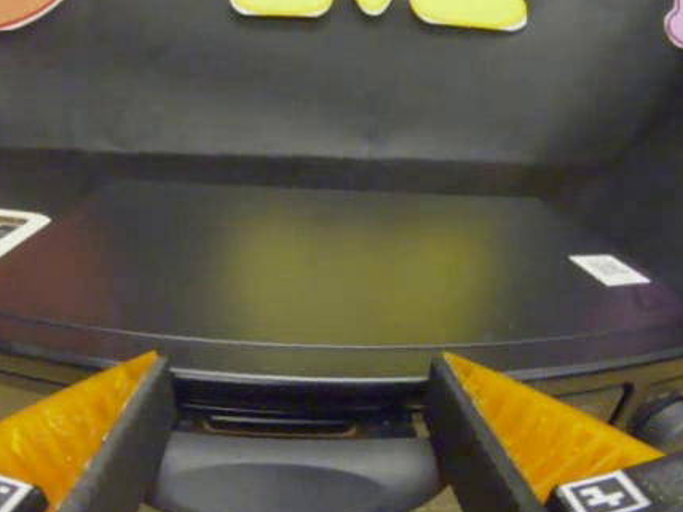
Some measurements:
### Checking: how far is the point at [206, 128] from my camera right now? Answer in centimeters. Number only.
52.4

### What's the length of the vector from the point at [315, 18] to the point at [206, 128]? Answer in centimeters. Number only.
18.5

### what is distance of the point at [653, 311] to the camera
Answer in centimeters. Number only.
18.9

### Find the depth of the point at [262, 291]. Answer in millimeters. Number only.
204

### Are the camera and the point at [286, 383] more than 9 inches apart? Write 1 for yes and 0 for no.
0

